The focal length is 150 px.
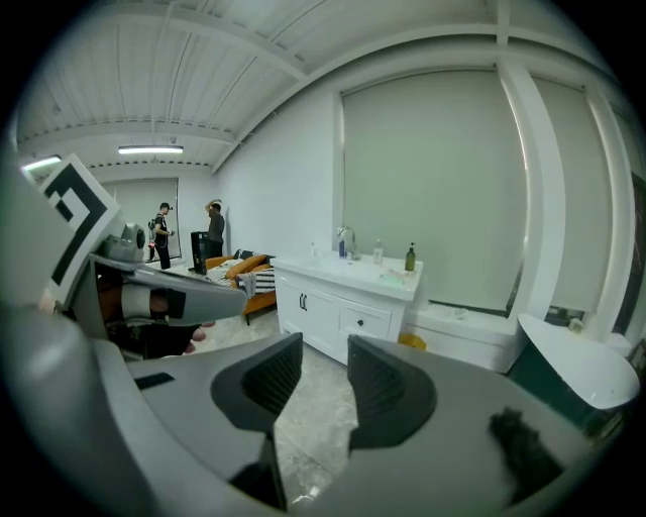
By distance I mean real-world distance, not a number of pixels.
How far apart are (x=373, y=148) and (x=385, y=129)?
0.208m

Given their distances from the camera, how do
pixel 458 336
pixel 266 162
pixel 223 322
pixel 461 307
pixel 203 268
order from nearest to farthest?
pixel 458 336
pixel 461 307
pixel 223 322
pixel 266 162
pixel 203 268

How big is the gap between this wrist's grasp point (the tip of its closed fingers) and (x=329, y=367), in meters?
1.190

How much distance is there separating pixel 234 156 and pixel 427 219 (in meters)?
3.657

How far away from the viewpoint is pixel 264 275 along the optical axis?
1.558 meters

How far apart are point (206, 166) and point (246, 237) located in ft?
9.889

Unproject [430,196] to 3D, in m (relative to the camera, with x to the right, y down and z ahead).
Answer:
(0.805, -0.485, 0.972)

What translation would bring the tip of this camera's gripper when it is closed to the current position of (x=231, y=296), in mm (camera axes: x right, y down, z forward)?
(-77, -20, 16)

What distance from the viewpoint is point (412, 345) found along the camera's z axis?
0.927 meters

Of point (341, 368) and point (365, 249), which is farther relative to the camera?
point (365, 249)

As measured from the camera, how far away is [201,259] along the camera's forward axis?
2.991m

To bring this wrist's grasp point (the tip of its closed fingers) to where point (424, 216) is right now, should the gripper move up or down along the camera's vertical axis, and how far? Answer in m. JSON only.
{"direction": "up", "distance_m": 0.389}

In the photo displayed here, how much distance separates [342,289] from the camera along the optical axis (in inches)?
31.57

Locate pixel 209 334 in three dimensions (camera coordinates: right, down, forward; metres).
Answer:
(-1.198, 0.778, 1.267)

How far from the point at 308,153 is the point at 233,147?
2222 mm

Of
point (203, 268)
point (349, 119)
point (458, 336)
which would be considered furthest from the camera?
point (203, 268)

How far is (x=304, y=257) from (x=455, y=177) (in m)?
1.375

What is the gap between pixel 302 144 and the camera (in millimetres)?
1428

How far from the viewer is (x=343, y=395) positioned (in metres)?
0.787

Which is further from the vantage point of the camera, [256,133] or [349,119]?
[256,133]

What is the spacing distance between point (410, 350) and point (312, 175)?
1.616 meters

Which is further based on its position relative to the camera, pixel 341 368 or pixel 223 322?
pixel 223 322

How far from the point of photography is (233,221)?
2.833 m

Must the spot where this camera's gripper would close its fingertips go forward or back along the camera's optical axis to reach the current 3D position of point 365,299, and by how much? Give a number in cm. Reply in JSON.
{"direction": "forward", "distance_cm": 61.9}

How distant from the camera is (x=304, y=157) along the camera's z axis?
143.5 centimetres

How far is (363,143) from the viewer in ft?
3.886

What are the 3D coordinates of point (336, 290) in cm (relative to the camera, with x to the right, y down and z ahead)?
(6.7, 16.8, 83.1)
